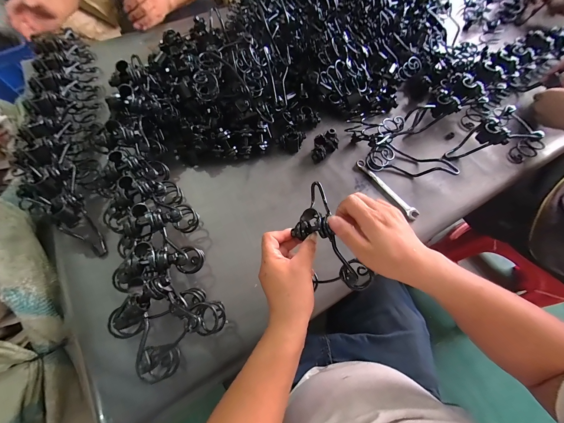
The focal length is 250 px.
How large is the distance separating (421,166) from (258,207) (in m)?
0.368

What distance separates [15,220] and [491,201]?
1125 mm

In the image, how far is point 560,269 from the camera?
676 mm

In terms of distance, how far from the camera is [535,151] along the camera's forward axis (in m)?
0.525

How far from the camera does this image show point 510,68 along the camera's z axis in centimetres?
57.1

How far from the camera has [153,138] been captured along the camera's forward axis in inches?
20.38

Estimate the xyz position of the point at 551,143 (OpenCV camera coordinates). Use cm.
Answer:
(64.8, -16.4, 59.9)

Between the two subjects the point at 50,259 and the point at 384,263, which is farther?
the point at 50,259

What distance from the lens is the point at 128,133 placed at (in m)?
0.445

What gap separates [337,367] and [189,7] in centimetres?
119.9

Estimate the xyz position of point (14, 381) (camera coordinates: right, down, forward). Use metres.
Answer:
(-0.439, 0.279, 0.408)

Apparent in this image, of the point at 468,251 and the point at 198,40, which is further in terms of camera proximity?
the point at 468,251

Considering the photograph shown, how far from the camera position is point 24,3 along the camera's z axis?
2.001ft

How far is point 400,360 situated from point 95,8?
6.600 ft

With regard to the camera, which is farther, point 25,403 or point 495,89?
point 495,89

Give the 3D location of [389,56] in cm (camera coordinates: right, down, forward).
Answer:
(28.4, -41.1, 66.2)

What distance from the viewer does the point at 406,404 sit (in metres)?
0.315

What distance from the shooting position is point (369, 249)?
30.8 cm

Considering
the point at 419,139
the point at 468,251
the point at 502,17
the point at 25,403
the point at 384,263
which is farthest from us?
the point at 468,251

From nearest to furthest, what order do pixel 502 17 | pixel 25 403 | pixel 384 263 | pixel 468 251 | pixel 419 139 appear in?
pixel 384 263 < pixel 25 403 < pixel 419 139 < pixel 502 17 < pixel 468 251

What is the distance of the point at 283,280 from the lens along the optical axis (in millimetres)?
318

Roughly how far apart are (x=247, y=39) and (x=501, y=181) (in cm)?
60.1
